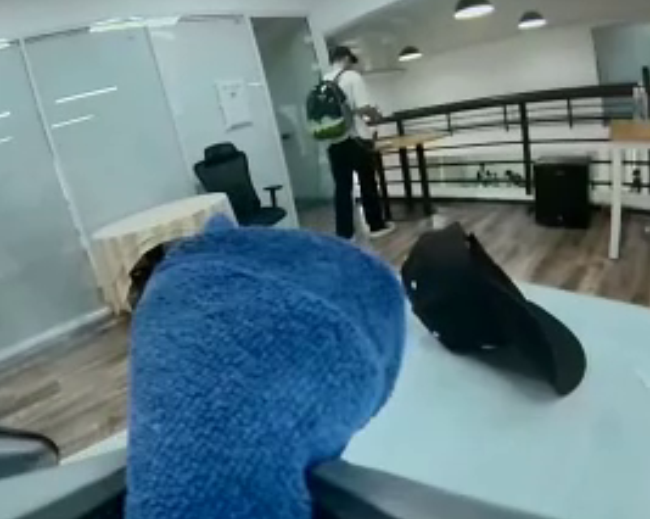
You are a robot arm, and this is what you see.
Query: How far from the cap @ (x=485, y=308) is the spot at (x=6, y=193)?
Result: roughly 2.88 metres
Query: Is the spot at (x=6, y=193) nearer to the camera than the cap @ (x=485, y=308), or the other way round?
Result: the cap @ (x=485, y=308)
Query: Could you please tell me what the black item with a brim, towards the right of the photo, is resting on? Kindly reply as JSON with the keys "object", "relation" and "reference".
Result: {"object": "black cap", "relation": "on", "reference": "white table"}
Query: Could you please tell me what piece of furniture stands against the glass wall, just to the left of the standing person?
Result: A black office chair
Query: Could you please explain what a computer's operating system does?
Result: It manages the computer's hardware and lets other programs run on it.
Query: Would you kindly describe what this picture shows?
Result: An indoor space with a wooden floor and glass partitions, where a fuzzy blue cloth and a black cap are in the foreground by a white table and a person wearing a backpack stands near a railing in the background.
